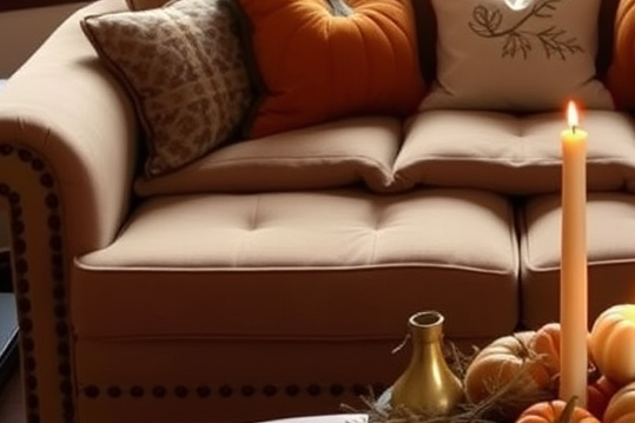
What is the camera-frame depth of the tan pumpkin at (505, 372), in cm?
182.4
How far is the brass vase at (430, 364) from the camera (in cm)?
178.3
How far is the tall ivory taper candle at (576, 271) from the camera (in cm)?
167.8
